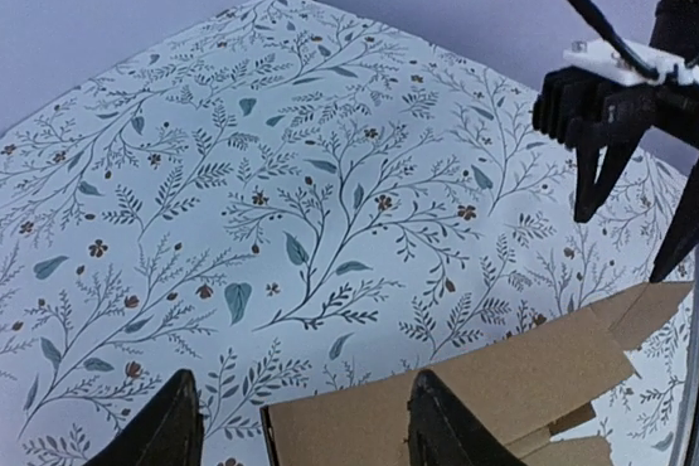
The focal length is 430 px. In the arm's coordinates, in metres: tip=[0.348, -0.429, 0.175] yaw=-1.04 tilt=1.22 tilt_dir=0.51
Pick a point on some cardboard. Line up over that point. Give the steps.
Cardboard: at (348, 433)
Where the gripper would land: (294, 445)
Error right in the picture ≈ 0.023 m
Error up in the picture ≈ 0.005 m
Picture right, in the arm's axes = (cos(yaw), sin(yaw)) = (cos(-1.04), sin(-1.04)) = (0.506, -0.862)
Picture up, in the arm's axes = (-sin(yaw), cos(yaw)) = (0.862, 0.506)
Move = error right × picture right + error up × picture up = 0.023 × (0.506, -0.862) + 0.005 × (0.862, 0.506) = (0.016, -0.017) m
Goal = tip + move = (0.348, -0.429) + (0.016, -0.017) = (0.364, -0.446) m
Length of the move = √(0.016² + (-0.017)²) = 0.023 m
Lined up to begin with (within 0.02 m)? 0.023 ≥ 0.02, so no
